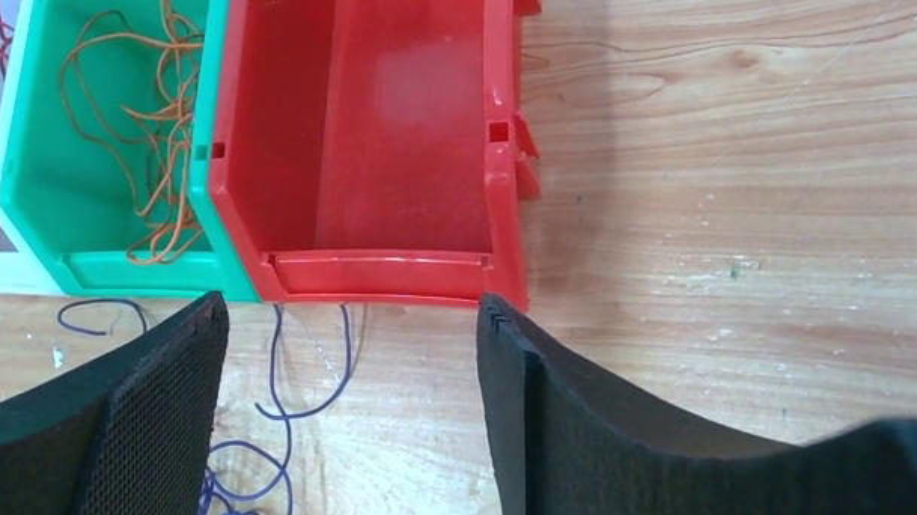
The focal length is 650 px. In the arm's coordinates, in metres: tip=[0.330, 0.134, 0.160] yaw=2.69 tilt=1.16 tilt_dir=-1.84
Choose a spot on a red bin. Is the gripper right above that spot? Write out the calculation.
Red bin: pixel (374, 169)
Where the gripper would land: (495, 349)
Offset right in the image ≈ -0.056 m
Offset up in the image ≈ 0.087 m
Image right, in the arm's axes = (cos(yaw), sin(yaw)) = (cos(2.69), sin(2.69)) = (-0.900, 0.436)
Image up, in the arm's axes = (-sin(yaw), cos(yaw)) = (-0.436, -0.900)
Move = offset right × image right + offset up × image up = -0.056 × (-0.900, 0.436) + 0.087 × (-0.436, -0.900) = (0.012, -0.103) m
New position = tip + move = (0.330, 0.134) + (0.012, -0.103) = (0.342, 0.031) m
Distance to move = √(0.012² + (-0.103)²) = 0.104 m
Lined up (within 0.02 m)? 0.104 ≥ 0.02, so no
